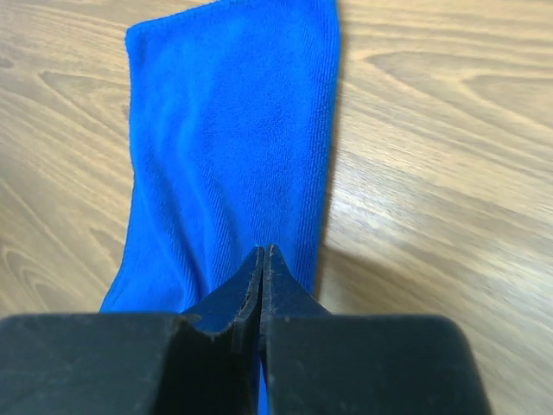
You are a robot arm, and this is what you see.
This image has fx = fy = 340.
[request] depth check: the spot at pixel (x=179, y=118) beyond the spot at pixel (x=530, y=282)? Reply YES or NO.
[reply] YES
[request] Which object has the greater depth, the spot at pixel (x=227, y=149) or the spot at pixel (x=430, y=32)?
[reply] the spot at pixel (x=227, y=149)
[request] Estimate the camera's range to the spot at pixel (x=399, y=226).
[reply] About 15.3 centimeters from the camera.
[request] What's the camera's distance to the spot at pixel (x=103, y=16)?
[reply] 26.5 centimeters from the camera.
